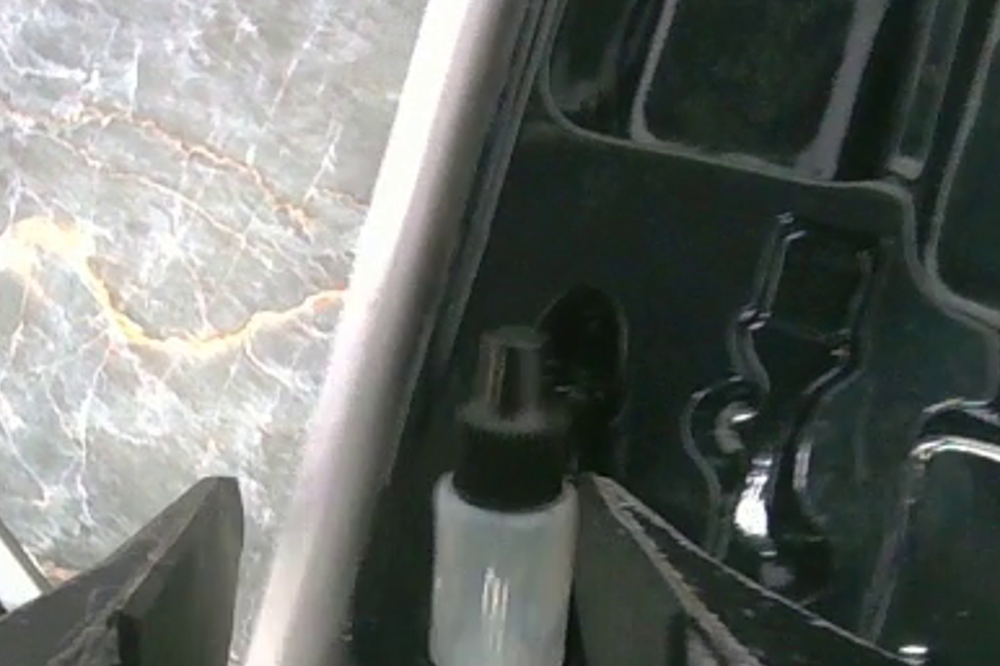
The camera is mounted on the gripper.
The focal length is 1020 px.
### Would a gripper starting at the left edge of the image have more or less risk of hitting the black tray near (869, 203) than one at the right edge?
Less

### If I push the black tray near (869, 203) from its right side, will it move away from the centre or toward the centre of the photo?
Toward the centre

